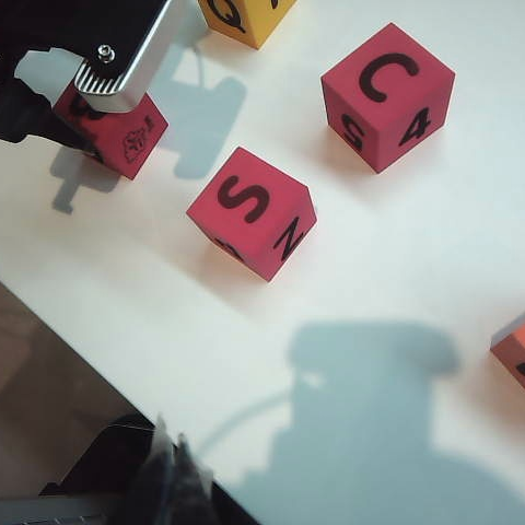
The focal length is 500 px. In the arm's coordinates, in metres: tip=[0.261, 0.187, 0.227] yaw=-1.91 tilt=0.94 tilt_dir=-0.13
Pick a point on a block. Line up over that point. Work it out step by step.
Block: pixel (386, 93)
Where the gripper would land: (306, 452)
Gap right in the image ~ 0.058 m
Gap up in the image ~ 0.184 m
Image right, in the arm's axes = (cos(yaw), sin(yaw)) = (cos(-1.91), sin(-1.91)) = (-0.333, -0.943)
Image up, in the arm's axes = (-sin(yaw), cos(yaw)) = (0.943, -0.333)
Move = gap right * image right + gap up * image up = 0.058 * (-0.333, -0.943) + 0.184 * (0.943, -0.333) = (0.154, -0.116) m
New position = tip + move = (0.261, 0.187) + (0.154, -0.116) = (0.415, 0.071) m
Length of the move = sqrt(0.154**2 + (-0.116)**2) = 0.193 m
Lined up to begin with (within 0.02 m)? 0.193 >= 0.02, so no
